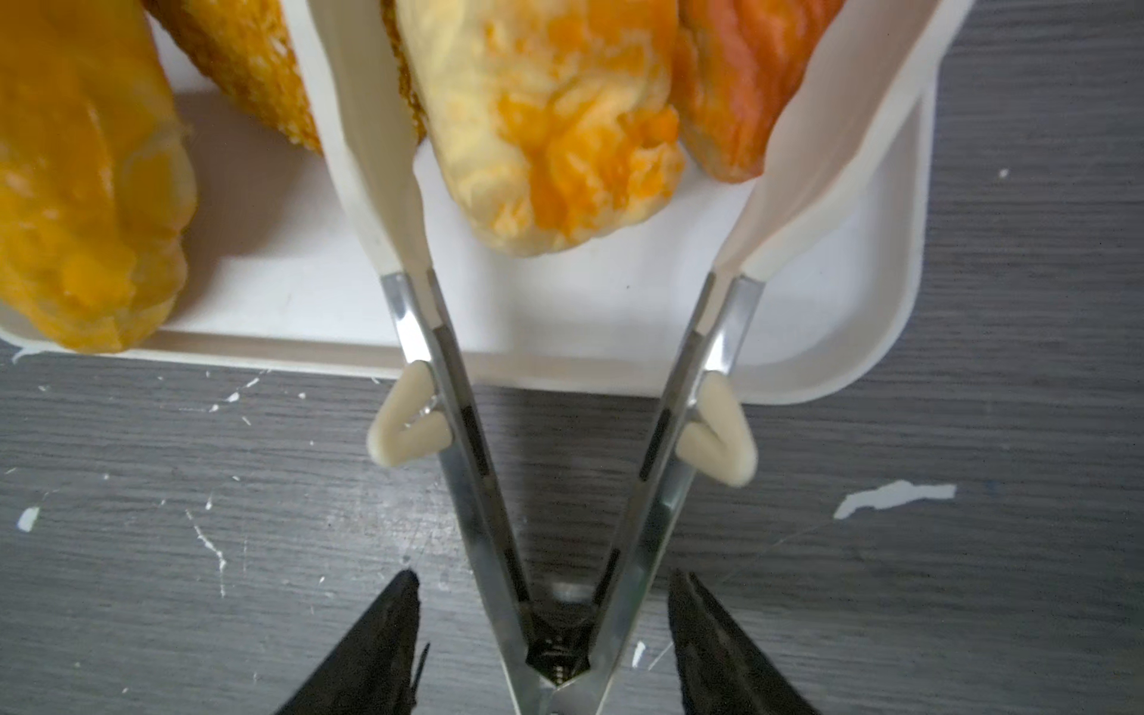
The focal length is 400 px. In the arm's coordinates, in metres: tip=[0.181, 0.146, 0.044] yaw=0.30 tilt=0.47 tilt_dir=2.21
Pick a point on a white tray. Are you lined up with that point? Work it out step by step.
White tray: at (574, 321)
Going straight down, the gripper lands at: (562, 523)
Offset right in the picture ≈ 0.004 m
Offset up in the picture ≈ 0.061 m
Picture right, in the arm's axes = (cos(yaw), sin(yaw)) = (cos(0.30), sin(0.30)) = (0.955, 0.296)
Picture up, in the arm's axes = (-sin(yaw), cos(yaw)) = (-0.296, 0.955)
Move = offset right × picture right + offset up × picture up = 0.004 × (0.955, 0.296) + 0.061 × (-0.296, 0.955) = (-0.014, 0.059) m
New position = tip + move = (0.181, 0.146) + (-0.014, 0.059) = (0.167, 0.205) m
Length of the move = √((-0.014)² + 0.059²) = 0.061 m
Lined up (within 0.02 m)? 0.061 ≥ 0.02, so no
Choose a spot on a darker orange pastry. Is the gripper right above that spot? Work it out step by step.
Darker orange pastry: at (745, 46)
Going straight down, the gripper lands at: (562, 523)
Offset right in the picture ≈ 0.046 m
Offset up in the picture ≈ 0.116 m
Picture right, in the arm's axes = (cos(yaw), sin(yaw)) = (cos(0.30), sin(0.30)) = (0.955, 0.296)
Picture up, in the arm's axes = (-sin(yaw), cos(yaw)) = (-0.296, 0.955)
Move = offset right × picture right + offset up × picture up = 0.046 × (0.955, 0.296) + 0.116 × (-0.296, 0.955) = (0.010, 0.124) m
New position = tip + move = (0.181, 0.146) + (0.010, 0.124) = (0.191, 0.270) m
Length of the move = √(0.010² + 0.124²) = 0.124 m
Lined up (within 0.02 m)? 0.124 ≥ 0.02, so no
